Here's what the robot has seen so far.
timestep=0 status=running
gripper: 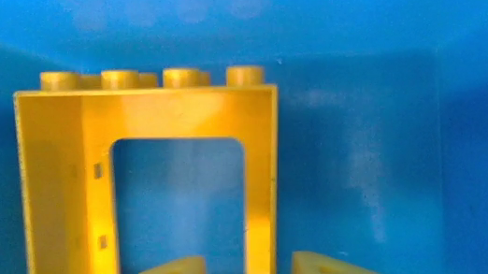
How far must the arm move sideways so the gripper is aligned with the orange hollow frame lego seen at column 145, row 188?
0.037 m left
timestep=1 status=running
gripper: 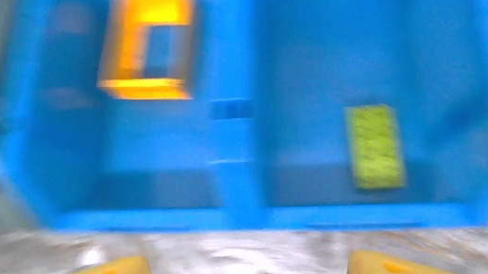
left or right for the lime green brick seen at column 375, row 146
Right
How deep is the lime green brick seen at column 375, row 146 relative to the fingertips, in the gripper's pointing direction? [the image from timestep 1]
0.178 m
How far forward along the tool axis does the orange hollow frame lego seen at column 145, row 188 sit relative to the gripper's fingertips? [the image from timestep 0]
0.041 m
